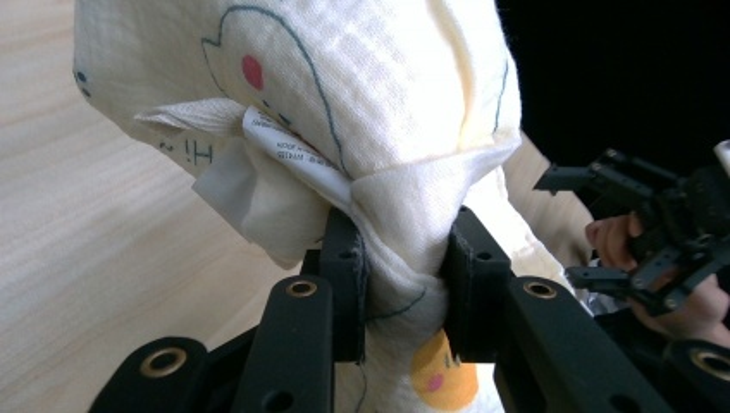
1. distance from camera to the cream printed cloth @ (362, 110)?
roughly 7.8 centimeters
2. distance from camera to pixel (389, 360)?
roughly 8.8 centimeters
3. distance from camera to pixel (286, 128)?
roughly 8.9 centimeters
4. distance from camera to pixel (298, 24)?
roughly 7.6 centimeters
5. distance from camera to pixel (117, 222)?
roughly 18.4 centimeters
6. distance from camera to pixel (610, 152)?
roughly 30.9 centimeters
